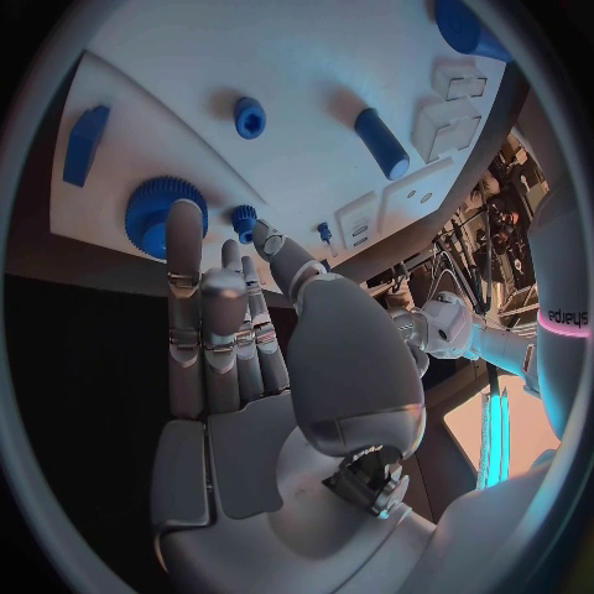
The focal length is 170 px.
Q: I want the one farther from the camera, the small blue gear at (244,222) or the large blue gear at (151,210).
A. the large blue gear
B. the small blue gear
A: B.
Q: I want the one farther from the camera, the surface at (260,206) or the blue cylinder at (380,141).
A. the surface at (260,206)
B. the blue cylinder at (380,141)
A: A.
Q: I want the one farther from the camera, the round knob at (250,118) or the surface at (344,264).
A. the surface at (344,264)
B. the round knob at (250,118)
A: A.
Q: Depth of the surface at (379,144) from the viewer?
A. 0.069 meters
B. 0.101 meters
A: A.
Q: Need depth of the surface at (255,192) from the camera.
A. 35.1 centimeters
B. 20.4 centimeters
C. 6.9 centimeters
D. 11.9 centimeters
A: D.
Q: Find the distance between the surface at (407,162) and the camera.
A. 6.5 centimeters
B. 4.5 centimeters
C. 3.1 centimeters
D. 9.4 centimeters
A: A.
